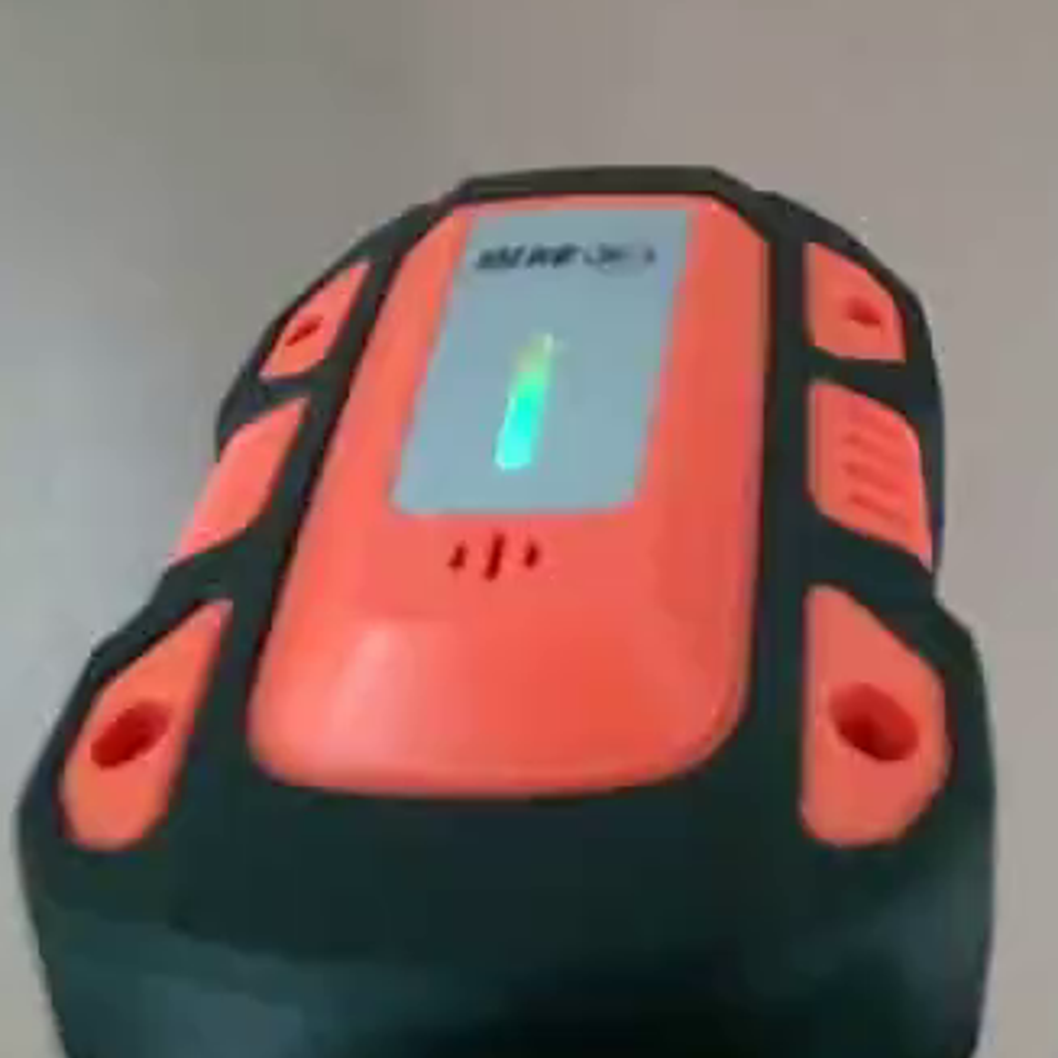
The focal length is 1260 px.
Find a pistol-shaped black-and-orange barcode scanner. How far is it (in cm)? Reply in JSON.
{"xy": [503, 833], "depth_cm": 7.1}
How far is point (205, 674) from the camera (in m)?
0.082
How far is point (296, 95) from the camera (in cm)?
28.5
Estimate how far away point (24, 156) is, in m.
0.297
